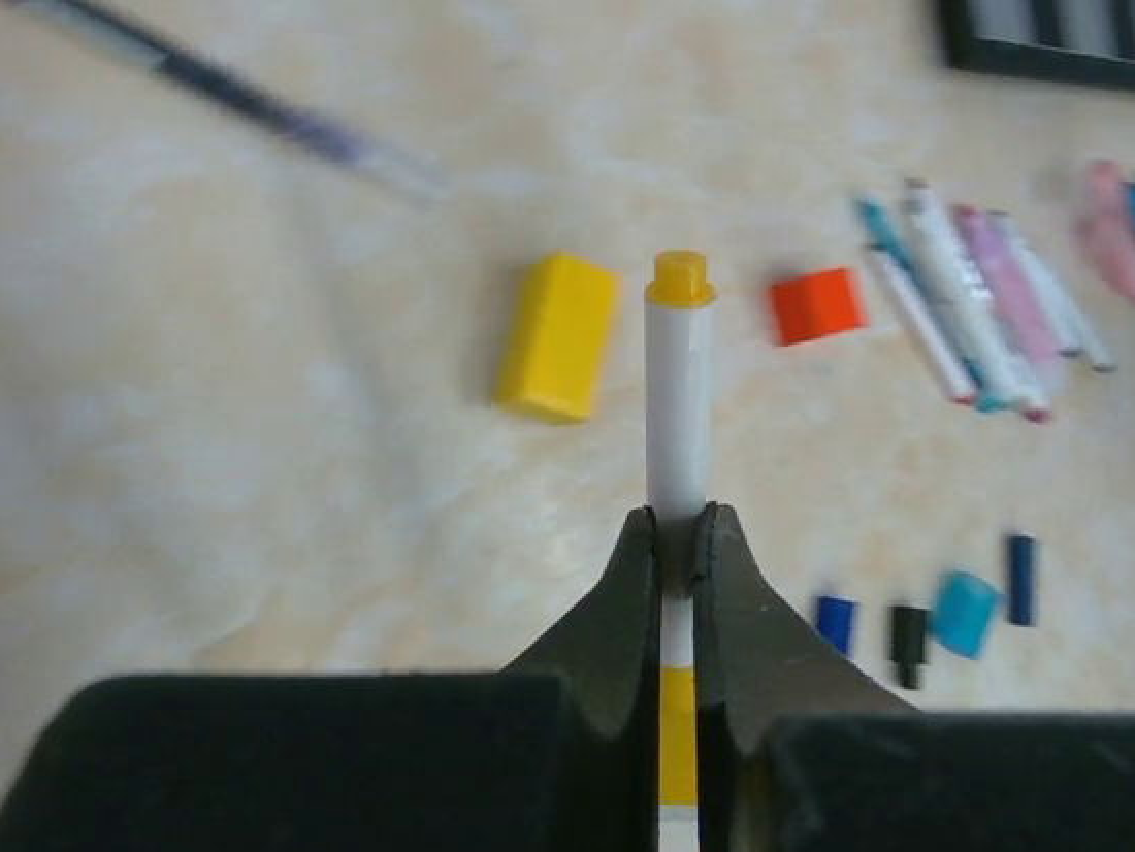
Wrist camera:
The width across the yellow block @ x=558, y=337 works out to 31 millimeters.
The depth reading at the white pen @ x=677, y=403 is 126 millimeters.
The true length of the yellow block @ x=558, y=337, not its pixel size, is 52 millimeters.
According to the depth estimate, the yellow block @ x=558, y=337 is 279 millimeters from the camera.
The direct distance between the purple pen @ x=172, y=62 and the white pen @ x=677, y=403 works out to 213 millimeters.
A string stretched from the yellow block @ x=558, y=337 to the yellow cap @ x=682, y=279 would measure 164 millimeters.
